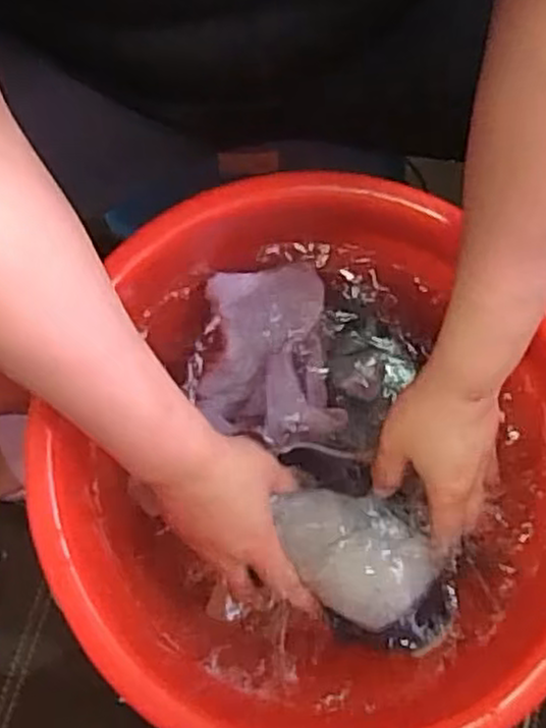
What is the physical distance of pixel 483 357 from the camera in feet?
1.400

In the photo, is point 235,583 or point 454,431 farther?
point 235,583

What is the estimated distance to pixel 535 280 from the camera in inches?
15.37

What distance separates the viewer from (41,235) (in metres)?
0.350

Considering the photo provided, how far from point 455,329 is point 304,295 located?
5.95 inches

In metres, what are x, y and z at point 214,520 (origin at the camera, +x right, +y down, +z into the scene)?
(-0.036, 0.096, 0.467)

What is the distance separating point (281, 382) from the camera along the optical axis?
55.4 centimetres

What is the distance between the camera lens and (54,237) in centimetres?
35.9

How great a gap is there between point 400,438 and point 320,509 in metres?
0.081

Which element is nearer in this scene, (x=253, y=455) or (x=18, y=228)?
(x=18, y=228)

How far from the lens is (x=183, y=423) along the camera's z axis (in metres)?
0.430

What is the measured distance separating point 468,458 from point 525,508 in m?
0.064

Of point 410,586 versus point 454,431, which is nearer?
point 454,431

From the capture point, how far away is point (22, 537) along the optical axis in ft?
4.698

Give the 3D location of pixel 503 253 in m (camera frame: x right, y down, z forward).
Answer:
(0.117, -0.056, 0.386)

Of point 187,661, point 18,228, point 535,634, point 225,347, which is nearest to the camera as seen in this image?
point 18,228

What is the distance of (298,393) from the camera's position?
1.802 feet

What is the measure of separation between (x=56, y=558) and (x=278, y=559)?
0.146 metres

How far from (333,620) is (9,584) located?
105.0 centimetres

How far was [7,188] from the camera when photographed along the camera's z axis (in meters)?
0.334

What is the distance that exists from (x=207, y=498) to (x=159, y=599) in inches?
4.15

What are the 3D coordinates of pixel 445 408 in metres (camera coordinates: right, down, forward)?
(0.101, 0.026, 0.448)

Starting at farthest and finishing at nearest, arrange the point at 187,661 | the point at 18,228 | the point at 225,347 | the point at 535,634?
the point at 225,347 → the point at 187,661 → the point at 535,634 → the point at 18,228
